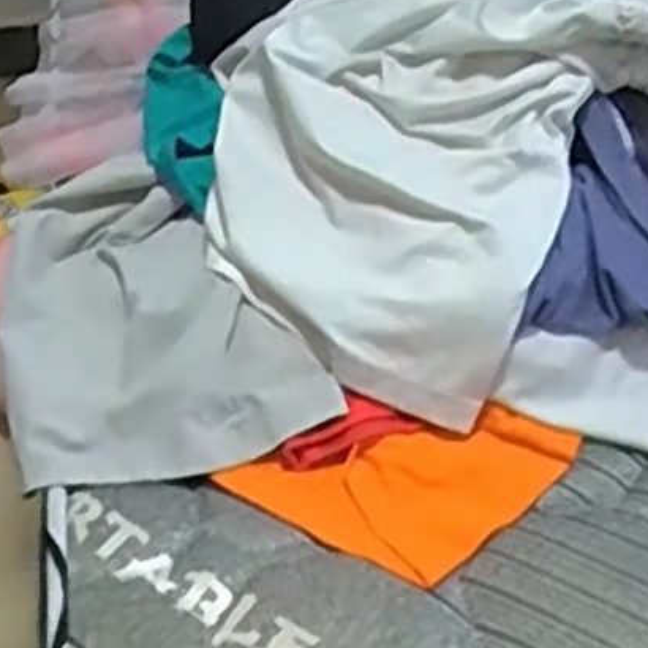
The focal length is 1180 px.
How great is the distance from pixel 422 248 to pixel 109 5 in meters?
0.53

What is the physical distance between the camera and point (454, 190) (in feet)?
2.21

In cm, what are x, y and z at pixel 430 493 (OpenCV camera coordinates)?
(5.5, 8.7, 62.2)

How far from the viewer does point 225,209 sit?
72.2 centimetres

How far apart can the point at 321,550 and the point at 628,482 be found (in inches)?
6.48

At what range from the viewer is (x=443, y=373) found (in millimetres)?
642

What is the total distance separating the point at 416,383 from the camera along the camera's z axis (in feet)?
2.12

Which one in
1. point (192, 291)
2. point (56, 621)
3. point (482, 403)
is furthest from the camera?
point (192, 291)

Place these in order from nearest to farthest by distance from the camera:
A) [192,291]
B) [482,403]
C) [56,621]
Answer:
[56,621] → [482,403] → [192,291]

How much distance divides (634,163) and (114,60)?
0.49m

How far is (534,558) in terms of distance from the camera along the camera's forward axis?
59.4cm

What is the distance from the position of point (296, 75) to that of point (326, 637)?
0.35 m

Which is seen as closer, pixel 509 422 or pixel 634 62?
pixel 509 422

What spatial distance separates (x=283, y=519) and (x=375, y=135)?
240mm

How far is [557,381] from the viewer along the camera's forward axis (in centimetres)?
65.9

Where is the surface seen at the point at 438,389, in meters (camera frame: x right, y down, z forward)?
(0.061, 0.035, 0.643)

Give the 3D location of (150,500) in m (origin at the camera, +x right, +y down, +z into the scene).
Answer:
(-0.092, 0.093, 0.630)

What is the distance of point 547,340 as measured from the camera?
668 millimetres

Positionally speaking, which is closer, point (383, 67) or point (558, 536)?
point (558, 536)

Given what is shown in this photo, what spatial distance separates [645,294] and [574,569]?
0.17 meters

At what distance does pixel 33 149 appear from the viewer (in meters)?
0.89

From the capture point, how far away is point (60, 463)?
0.65m

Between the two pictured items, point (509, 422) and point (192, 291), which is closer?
point (509, 422)
